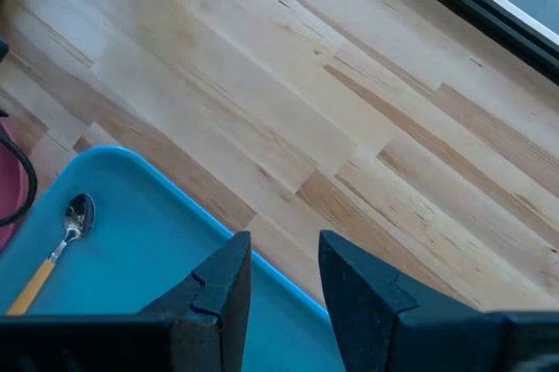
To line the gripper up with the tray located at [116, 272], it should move one hundred eighty-one millimetres left and one hundred eighty-three millimetres down.
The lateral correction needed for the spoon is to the left.
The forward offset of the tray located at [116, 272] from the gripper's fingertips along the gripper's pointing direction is two hundred forty-six millimetres.
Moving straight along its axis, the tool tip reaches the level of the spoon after two hundred fifty-seven millimetres.
